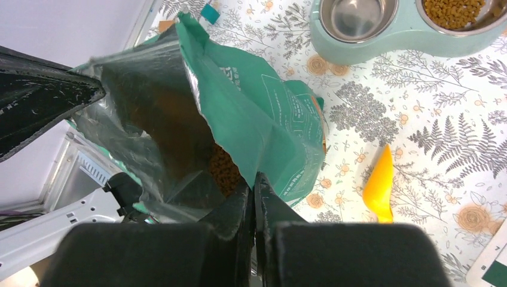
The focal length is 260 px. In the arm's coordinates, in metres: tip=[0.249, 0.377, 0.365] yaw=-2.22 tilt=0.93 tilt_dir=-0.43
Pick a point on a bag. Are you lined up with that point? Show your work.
Bag: pixel (247, 119)
Where the gripper would land if lowered straight down: (310, 160)
Gap right in the picture ≈ -0.002 m
Gap up in the picture ≈ 0.034 m
Picture right, in the arm's axes = (cos(yaw), sin(yaw)) = (cos(-2.22), sin(-2.22)) = (-0.605, -0.797)
Picture up, in the arm's axes = (-sin(yaw), cos(yaw)) = (0.797, -0.605)
Move = gap right × picture right + gap up × picture up = -0.002 × (-0.605, -0.797) + 0.034 × (0.797, -0.605) = (0.028, -0.019) m
New position = tip + move = (0.249, 0.377) + (0.028, -0.019) = (0.277, 0.358) m
Length of the move = √(0.028² + (-0.019)²) = 0.034 m
Lined up (within 0.02 m)? 0.034 ≥ 0.02, so no
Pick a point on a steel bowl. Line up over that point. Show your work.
Steel bowl: pixel (354, 19)
Where the gripper would land if lowered straight down: (310, 160)
Gap right in the picture ≈ 0.083 m
Gap up in the picture ≈ 0.245 m
Picture right, in the arm's axes = (cos(yaw), sin(yaw)) = (cos(-2.22), sin(-2.22)) = (-0.605, -0.797)
Picture up, in the arm's axes = (-sin(yaw), cos(yaw)) = (0.797, -0.605)
Move = gap right × picture right + gap up × picture up = 0.083 × (-0.605, -0.797) + 0.245 × (0.797, -0.605) = (0.145, -0.214) m
New position = tip + move = (0.249, 0.377) + (0.145, -0.214) = (0.394, 0.163) m
Length of the move = √(0.145² + (-0.214)²) = 0.258 m
Lined up already (within 0.02 m)? 0.258 ≥ 0.02, so no
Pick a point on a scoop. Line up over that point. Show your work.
Scoop: pixel (375, 192)
Where the gripper would land if lowered straight down: (310, 160)
Gap right in the picture ≈ 0.107 m
Gap up in the picture ≈ -0.050 m
Picture right, in the arm's axes = (cos(yaw), sin(yaw)) = (cos(-2.22), sin(-2.22)) = (-0.605, -0.797)
Picture up, in the arm's axes = (-sin(yaw), cos(yaw)) = (0.797, -0.605)
Move = gap right × picture right + gap up × picture up = 0.107 × (-0.605, -0.797) + (-0.050) × (0.797, -0.605) = (-0.105, -0.055) m
New position = tip + move = (0.249, 0.377) + (-0.105, -0.055) = (0.144, 0.322) m
Length of the move = √((-0.105)² + (-0.055)²) = 0.119 m
Lined up already (within 0.02 m)? 0.119 ≥ 0.02, so no
